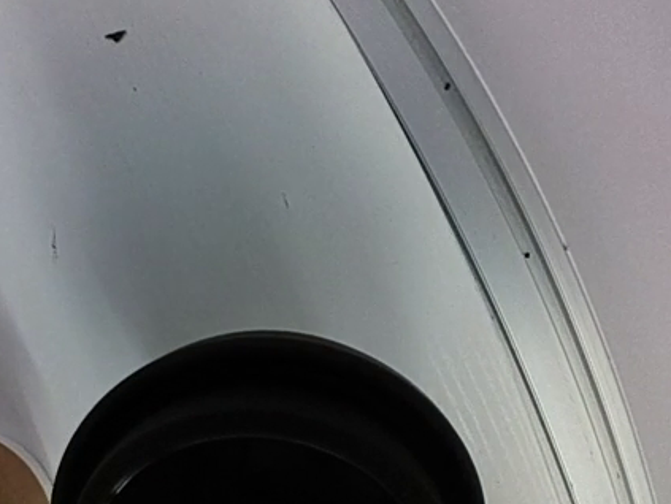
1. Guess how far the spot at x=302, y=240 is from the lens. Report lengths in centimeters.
Around 19.6 centimeters.
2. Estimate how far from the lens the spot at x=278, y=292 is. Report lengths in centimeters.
Around 19.5 centimeters.
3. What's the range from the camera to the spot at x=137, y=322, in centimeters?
Around 19.0 centimeters.
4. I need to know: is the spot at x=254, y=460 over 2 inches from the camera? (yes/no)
Yes.
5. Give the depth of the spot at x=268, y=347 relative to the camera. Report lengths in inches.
Around 3.8 inches.
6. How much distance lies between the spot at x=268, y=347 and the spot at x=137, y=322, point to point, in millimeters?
Around 111 millimeters.
